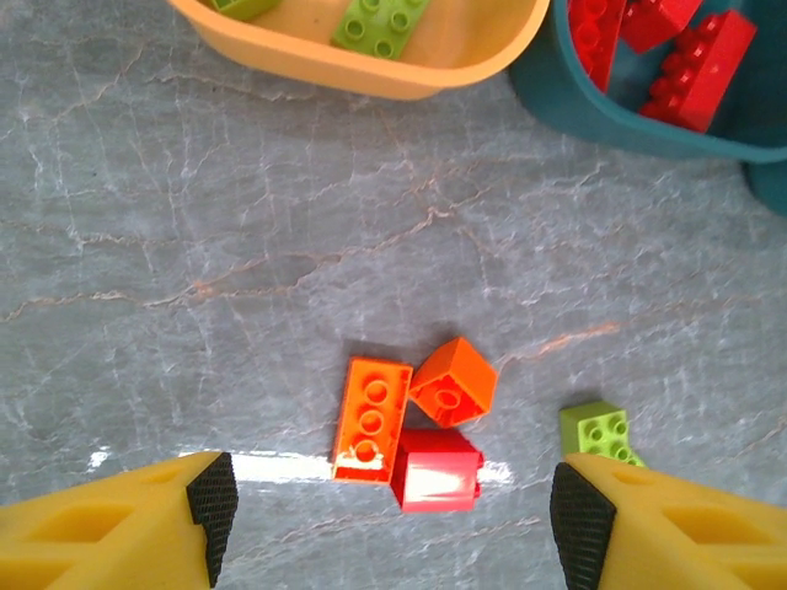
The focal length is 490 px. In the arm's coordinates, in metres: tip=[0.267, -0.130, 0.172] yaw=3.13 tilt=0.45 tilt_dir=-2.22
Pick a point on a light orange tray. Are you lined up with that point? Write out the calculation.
Light orange tray: at (465, 39)
Spot straight below the gripper: (309, 337)
Offset right in the image ≈ 0.081 m
Offset up in the image ≈ 0.149 m
Image right, in the arm's axes = (cos(yaw), sin(yaw)) = (cos(3.13), sin(3.13)) = (-1.000, 0.012)
Image up, in the arm's axes = (-sin(yaw), cos(yaw)) = (-0.012, -1.000)
Move = offset right · image right + offset up · image up = 0.081 · (-1.000, 0.012) + 0.149 · (-0.012, -1.000) = (-0.083, -0.148) m
Target = tip + move = (0.267, -0.130) + (-0.083, -0.148) = (0.184, -0.278) m
Distance to move = √((-0.083)² + (-0.148)²) = 0.170 m
Lined up (within 0.02 m)? 0.170 ≥ 0.02, so no
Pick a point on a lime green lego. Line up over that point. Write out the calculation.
Lime green lego: at (375, 27)
Spot straight below the gripper: (309, 337)
Offset right in the image ≈ 0.035 m
Offset up in the image ≈ 0.149 m
Image right, in the arm's axes = (cos(yaw), sin(yaw)) = (cos(3.13), sin(3.13)) = (-1.000, 0.012)
Image up, in the arm's axes = (-sin(yaw), cos(yaw)) = (-0.012, -1.000)
Move = offset right · image right + offset up · image up = 0.035 · (-1.000, 0.012) + 0.149 · (-0.012, -1.000) = (-0.037, -0.149) m
Target = tip + move = (0.267, -0.130) + (-0.037, -0.149) = (0.230, -0.279) m
Distance to move = √((-0.037)² + (-0.149)²) = 0.154 m
Already lined up (within 0.02 m)? 0.154 ≥ 0.02, so no
